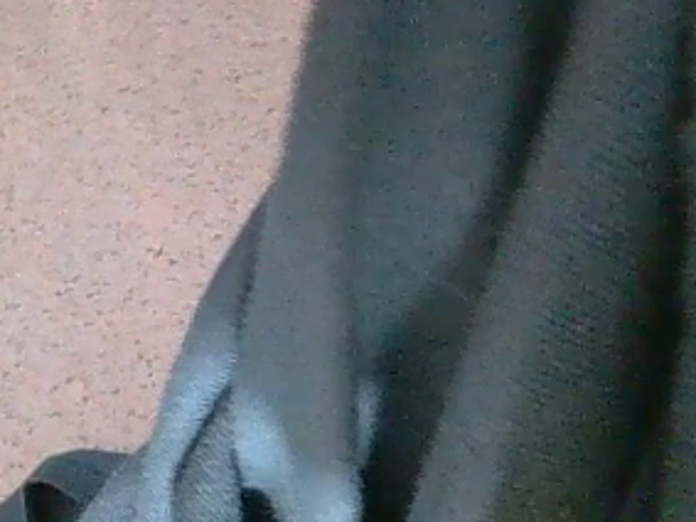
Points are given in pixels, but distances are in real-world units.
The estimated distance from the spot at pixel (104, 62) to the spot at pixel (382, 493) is 51.5cm.
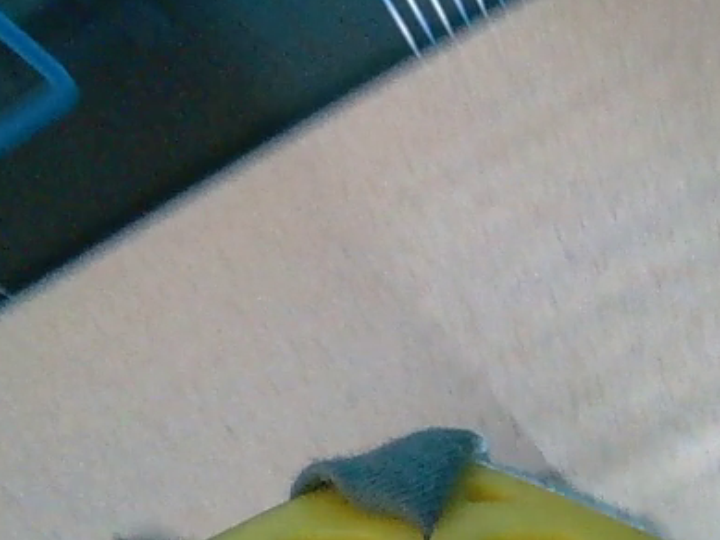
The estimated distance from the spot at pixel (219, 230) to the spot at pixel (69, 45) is 20.0cm.
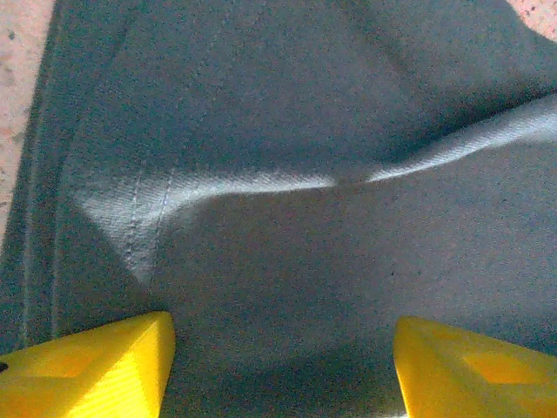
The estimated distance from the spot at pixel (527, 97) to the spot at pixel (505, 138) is 1.9cm.
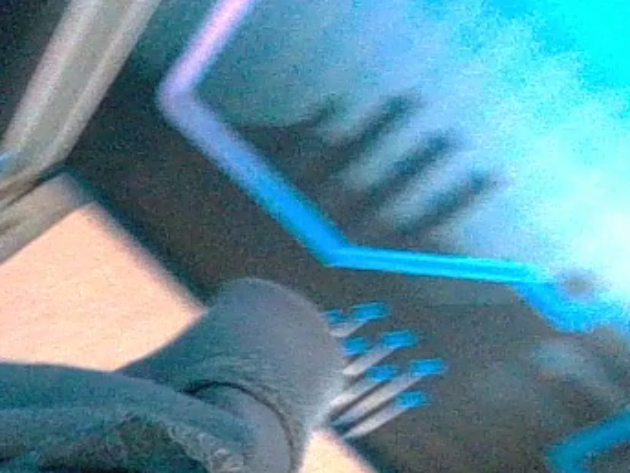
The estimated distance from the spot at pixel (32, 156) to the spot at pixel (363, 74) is 33.4cm.
